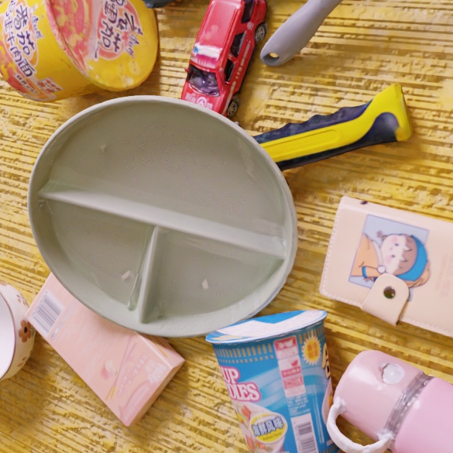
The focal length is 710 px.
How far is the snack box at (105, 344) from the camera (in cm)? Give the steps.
Endpoints: (44, 281), (158, 395)
Physical size ≈ 15.6 cm
Size in pixels = sqrt((158 - 44)^2 + (395 - 281)^2) = 161 px
Distance = focal length * physical size / size in pixels = 710 * 15.6 / 161 = 68.8 cm
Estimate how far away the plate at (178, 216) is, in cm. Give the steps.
Endpoints: (28, 219), (297, 219)
Physical size ≈ 22.7 cm
Size in pixels = 297 - 28 = 269 px
Distance = focal length * physical size / size in pixels = 710 * 22.7 / 269 = 59.9 cm
